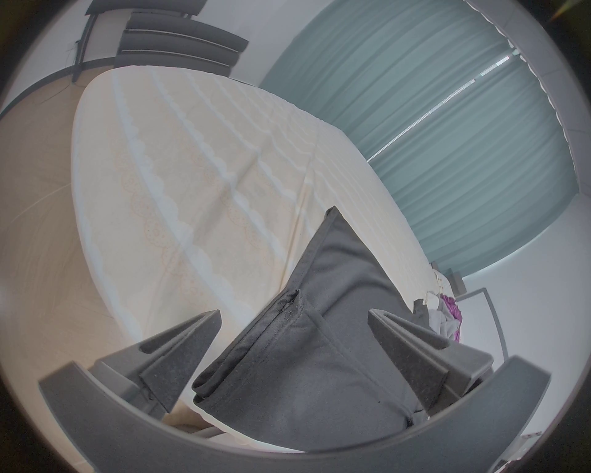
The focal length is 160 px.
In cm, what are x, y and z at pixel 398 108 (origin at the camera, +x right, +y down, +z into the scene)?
(93.2, -115.9, 103.3)

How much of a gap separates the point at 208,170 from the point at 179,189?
0.044m

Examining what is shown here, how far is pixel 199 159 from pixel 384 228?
0.540 meters

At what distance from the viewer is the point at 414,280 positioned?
511 mm

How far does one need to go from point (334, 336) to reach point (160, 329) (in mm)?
166

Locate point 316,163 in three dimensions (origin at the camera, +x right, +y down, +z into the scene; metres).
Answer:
(0.049, -0.174, 0.357)

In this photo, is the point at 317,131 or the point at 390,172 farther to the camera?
the point at 390,172

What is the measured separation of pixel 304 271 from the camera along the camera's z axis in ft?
0.584

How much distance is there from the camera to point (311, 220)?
23.9 centimetres

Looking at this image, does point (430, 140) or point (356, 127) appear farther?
point (356, 127)

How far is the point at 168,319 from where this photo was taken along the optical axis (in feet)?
0.281

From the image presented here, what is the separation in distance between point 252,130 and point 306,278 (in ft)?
0.887

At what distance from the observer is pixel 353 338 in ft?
0.587

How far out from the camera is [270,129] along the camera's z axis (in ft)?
0.978

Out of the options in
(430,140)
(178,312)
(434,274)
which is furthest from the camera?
(434,274)

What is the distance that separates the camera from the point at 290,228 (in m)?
0.201

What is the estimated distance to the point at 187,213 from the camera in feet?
0.407

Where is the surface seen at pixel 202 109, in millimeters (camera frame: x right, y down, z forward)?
(-152, -207, 194)

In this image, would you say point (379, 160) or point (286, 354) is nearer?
point (286, 354)

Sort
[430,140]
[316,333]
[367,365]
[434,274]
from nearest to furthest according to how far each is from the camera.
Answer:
[316,333]
[367,365]
[430,140]
[434,274]

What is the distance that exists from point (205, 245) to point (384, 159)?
168.3 cm

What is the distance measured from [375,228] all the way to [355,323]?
0.313 meters

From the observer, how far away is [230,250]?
13.9 centimetres
